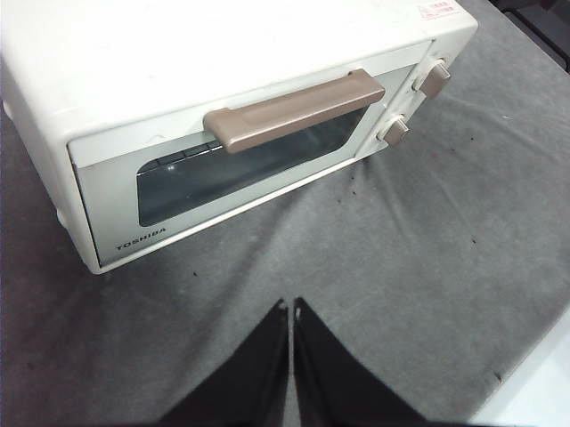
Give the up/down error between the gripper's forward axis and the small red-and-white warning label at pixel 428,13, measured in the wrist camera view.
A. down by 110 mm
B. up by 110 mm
B
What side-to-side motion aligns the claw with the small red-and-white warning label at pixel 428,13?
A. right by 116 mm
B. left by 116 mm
A
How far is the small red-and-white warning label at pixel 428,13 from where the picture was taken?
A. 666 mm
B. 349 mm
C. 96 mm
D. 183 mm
B
